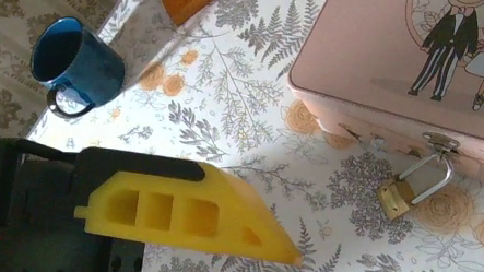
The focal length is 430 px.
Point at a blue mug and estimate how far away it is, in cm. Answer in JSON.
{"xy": [90, 83], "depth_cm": 52.1}
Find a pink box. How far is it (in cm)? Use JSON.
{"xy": [425, 42], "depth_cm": 28.9}
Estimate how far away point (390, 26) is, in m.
0.305
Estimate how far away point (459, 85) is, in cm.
27.0
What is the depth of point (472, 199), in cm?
32.4
